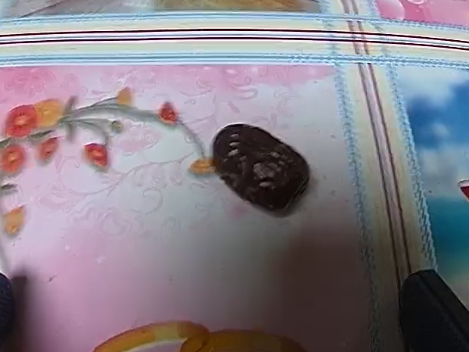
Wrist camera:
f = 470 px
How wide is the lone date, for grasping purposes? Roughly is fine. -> Approximately 18 millimetres.
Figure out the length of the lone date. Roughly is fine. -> Around 29 millimetres long.
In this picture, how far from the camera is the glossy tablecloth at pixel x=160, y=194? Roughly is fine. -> That's 130 millimetres.
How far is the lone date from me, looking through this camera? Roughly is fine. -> The camera is 116 millimetres from the lone date.
